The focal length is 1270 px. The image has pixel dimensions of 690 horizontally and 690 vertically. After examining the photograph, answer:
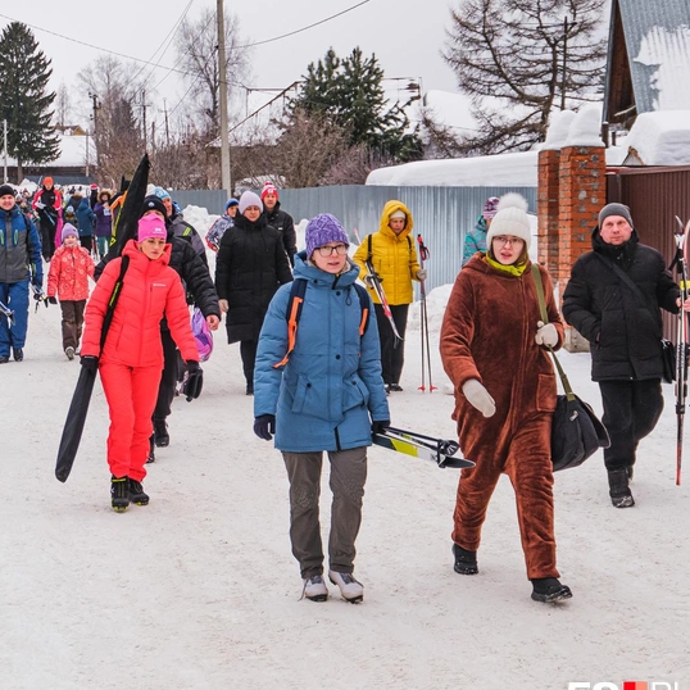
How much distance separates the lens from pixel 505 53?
43813mm

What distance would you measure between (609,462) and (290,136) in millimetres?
38679

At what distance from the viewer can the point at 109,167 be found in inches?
2194

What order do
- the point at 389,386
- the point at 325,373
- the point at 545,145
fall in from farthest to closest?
1. the point at 545,145
2. the point at 389,386
3. the point at 325,373

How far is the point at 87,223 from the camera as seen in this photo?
2740 centimetres

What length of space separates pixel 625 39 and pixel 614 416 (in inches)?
804

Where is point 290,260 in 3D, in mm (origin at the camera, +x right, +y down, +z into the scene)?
(-605, -933, 14097)

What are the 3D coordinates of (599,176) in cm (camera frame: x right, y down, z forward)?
(277, -183, 1383)

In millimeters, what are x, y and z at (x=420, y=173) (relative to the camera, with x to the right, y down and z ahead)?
(1567, -3576, 26528)

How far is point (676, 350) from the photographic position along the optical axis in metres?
8.36

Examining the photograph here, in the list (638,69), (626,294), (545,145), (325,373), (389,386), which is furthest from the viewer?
(638,69)

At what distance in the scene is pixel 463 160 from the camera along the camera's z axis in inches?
1016

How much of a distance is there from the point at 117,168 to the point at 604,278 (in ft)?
152

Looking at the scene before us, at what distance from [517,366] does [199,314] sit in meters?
6.48

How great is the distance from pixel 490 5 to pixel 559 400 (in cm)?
4022

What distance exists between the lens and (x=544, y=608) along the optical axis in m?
5.58

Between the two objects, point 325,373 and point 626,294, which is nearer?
point 325,373

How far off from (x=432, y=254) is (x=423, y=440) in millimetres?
15449

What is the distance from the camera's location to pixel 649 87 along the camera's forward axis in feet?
81.6

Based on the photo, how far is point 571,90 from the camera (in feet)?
144

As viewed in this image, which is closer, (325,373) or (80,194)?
(325,373)

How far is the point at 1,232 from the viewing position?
14.4 metres
